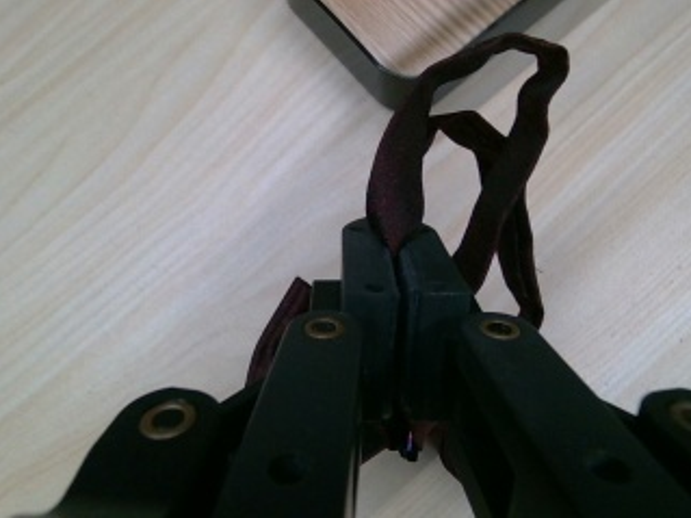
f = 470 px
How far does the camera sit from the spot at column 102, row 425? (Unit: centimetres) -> 19.4 cm
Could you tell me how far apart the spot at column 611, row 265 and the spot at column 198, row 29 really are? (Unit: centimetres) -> 21.3 cm
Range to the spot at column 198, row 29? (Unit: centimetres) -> 22.2 cm
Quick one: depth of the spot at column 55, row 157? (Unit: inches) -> 8.5 in
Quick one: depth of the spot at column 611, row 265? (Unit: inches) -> 7.4 in
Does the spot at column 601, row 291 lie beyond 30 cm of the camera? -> Nope
